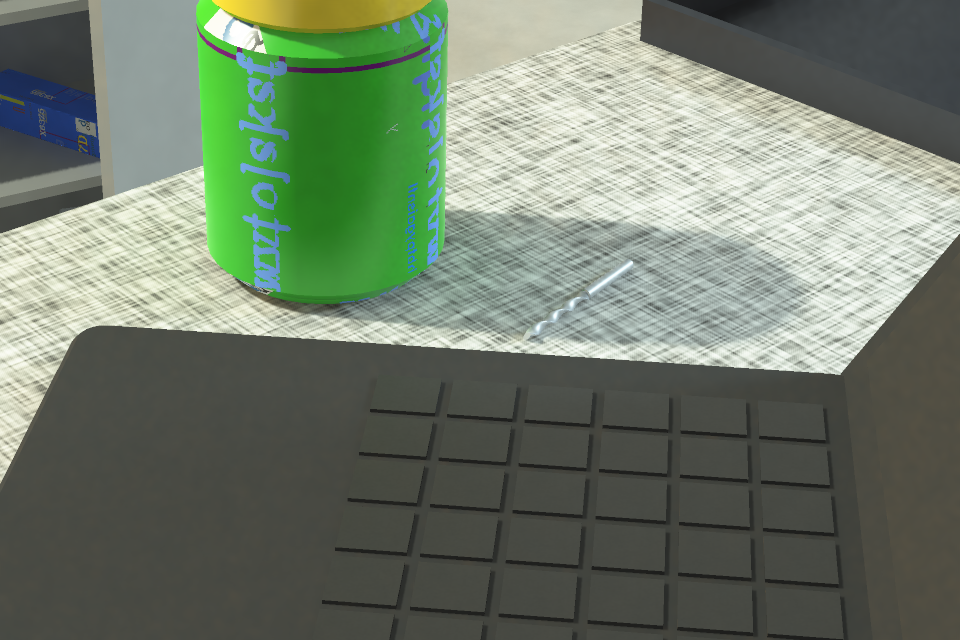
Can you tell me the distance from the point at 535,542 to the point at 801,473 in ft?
0.23

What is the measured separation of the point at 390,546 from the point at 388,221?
0.13 meters

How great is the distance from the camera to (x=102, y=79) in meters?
1.67

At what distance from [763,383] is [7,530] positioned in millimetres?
190

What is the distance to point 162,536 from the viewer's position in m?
0.47

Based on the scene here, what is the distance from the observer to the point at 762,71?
28.28 inches

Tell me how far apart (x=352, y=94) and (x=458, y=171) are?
0.11 meters

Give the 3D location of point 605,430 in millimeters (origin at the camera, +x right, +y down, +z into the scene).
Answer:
(31, 27, 514)

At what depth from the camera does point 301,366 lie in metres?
0.54

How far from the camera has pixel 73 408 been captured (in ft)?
1.70

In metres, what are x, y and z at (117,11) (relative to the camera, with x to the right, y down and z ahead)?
(-0.284, -0.242, 1.656)

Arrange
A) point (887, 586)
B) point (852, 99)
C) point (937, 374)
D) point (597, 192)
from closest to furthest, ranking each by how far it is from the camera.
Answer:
point (887, 586), point (937, 374), point (597, 192), point (852, 99)

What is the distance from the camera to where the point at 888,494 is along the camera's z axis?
1.561 feet

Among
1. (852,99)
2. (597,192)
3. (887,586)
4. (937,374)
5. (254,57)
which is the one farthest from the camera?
(852,99)

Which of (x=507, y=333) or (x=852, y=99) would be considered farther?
(x=852, y=99)

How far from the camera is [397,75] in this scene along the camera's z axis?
0.55 metres

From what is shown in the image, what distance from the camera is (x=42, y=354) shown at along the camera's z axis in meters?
0.56

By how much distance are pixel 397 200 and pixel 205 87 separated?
60mm

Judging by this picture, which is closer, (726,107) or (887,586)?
(887,586)

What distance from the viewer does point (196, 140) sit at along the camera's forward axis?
1.78 metres

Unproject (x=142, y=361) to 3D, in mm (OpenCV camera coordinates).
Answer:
(-86, 11, 536)

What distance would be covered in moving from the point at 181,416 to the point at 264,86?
9.3cm
